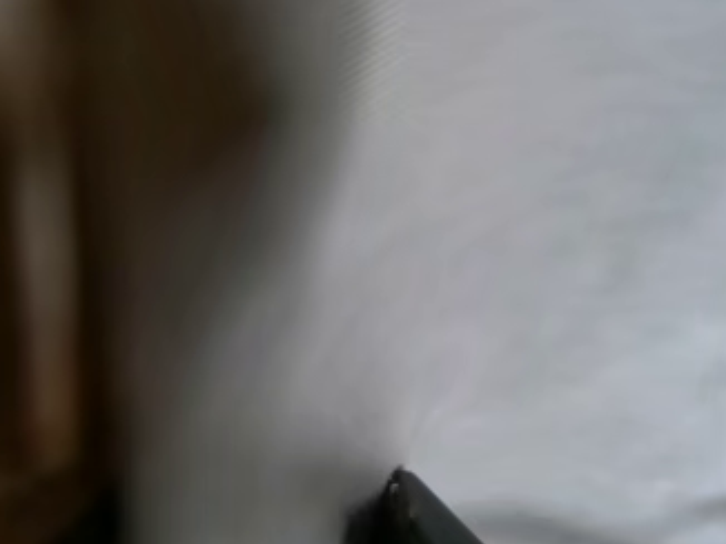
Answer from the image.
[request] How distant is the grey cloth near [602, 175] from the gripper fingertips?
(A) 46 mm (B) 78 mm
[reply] B
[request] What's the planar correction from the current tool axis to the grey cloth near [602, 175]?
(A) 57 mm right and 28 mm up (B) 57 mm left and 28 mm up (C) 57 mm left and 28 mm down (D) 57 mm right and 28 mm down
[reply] A
